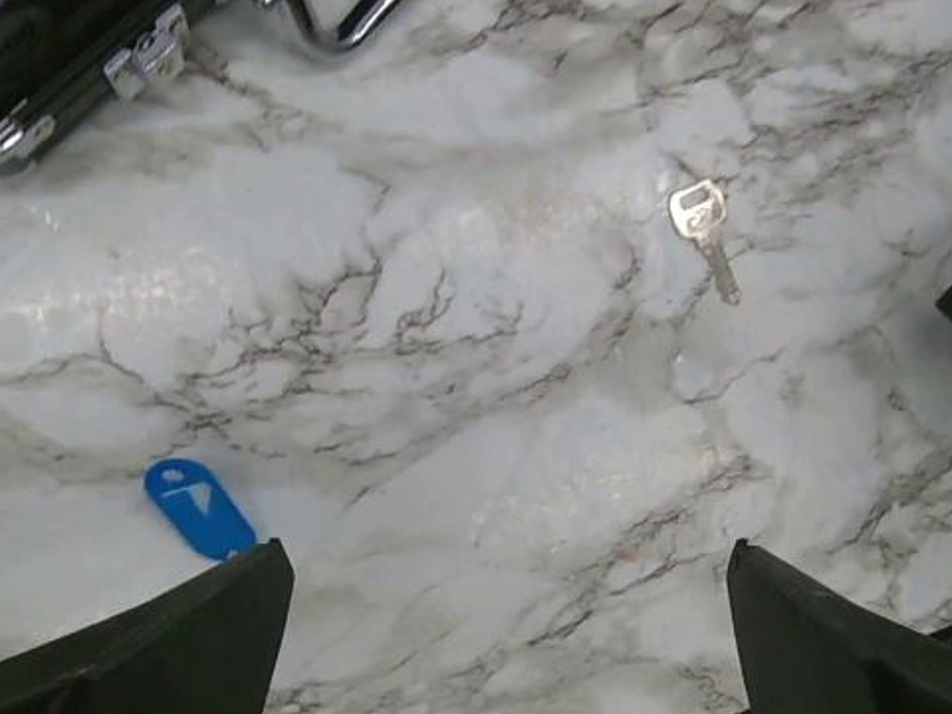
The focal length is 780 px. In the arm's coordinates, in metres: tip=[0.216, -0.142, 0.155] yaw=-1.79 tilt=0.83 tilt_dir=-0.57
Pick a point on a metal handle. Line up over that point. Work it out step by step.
Metal handle: pixel (369, 16)
Spot straight below the gripper: (382, 477)
Gap right in the image ≈ -0.003 m
Gap up in the image ≈ 0.157 m
Image right, in the arm's axes = (cos(yaw), sin(yaw)) = (cos(-1.79), sin(-1.79)) = (-0.217, -0.976)
Image up, in the arm's axes = (-sin(yaw), cos(yaw)) = (0.976, -0.217)
Move = gap right × image right + gap up × image up = -0.003 × (-0.217, -0.976) + 0.157 × (0.976, -0.217) = (0.154, -0.031) m
New position = tip + move = (0.216, -0.142) + (0.154, -0.031) = (0.370, -0.173) m
Distance to move = √(0.154² + (-0.031)²) = 0.157 m
Lined up to begin with (within 0.02 m)? 0.157 ≥ 0.02, so no
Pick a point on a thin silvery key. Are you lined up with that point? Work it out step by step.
Thin silvery key: pixel (697, 209)
Spot straight below the gripper: (382, 477)
Gap right in the image ≈ 0.130 m
Gap up in the image ≈ 0.105 m
Image right, in the arm's axes = (cos(yaw), sin(yaw)) = (cos(-1.79), sin(-1.79)) = (-0.217, -0.976)
Image up, in the arm's axes = (-sin(yaw), cos(yaw)) = (0.976, -0.217)
Move = gap right × image right + gap up × image up = 0.130 × (-0.217, -0.976) + 0.105 × (0.976, -0.217) = (0.074, -0.150) m
New position = tip + move = (0.216, -0.142) + (0.074, -0.150) = (0.290, -0.292) m
Distance to move = √(0.074² + (-0.150)²) = 0.167 m
Lined up (within 0.02 m)? 0.167 ≥ 0.02, so no
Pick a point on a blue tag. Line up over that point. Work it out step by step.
Blue tag: pixel (181, 486)
Spot straight below the gripper: (382, 477)
Gap right in the image ≈ -0.069 m
Gap up in the image ≈ 0.000 m
Image right, in the arm's axes = (cos(yaw), sin(yaw)) = (cos(-1.79), sin(-1.79)) = (-0.217, -0.976)
Image up, in the arm's axes = (-sin(yaw), cos(yaw)) = (0.976, -0.217)
Move = gap right × image right + gap up × image up = -0.069 × (-0.217, -0.976) + 0.000 × (0.976, -0.217) = (0.015, 0.067) m
New position = tip + move = (0.216, -0.142) + (0.015, 0.067) = (0.231, -0.075) m
Distance to move = √(0.015² + 0.067²) = 0.069 m
Lined up to begin with (within 0.02 m)? 0.069 ≥ 0.02, so no
